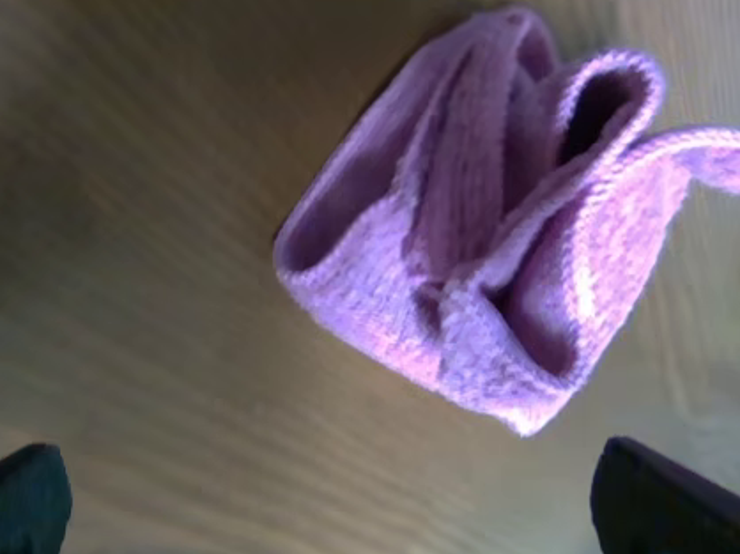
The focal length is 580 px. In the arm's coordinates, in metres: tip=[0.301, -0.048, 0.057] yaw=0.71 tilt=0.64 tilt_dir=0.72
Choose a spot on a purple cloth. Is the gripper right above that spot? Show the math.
Purple cloth: pixel (470, 239)
Going straight down, the gripper lands at: (154, 301)
Gap right in the picture: about 0.065 m
Gap up in the picture: about 0.016 m
Picture right, in the arm's axes = (cos(yaw), sin(yaw)) = (cos(0.71), sin(0.71)) = (0.758, 0.652)
Picture up, in the arm's axes = (-sin(yaw), cos(yaw)) = (-0.652, 0.758)
Move = gap right * picture right + gap up * picture up = 0.065 * (0.758, 0.652) + 0.016 * (-0.652, 0.758) = (0.039, 0.055) m
Goal = tip + move = (0.301, -0.048) + (0.039, 0.055) = (0.340, 0.007) m
Distance to move = sqrt(0.039^2 + 0.055^2) = 0.067 m
Lined up (within 0.02 m)? 0.067 >= 0.02, so no
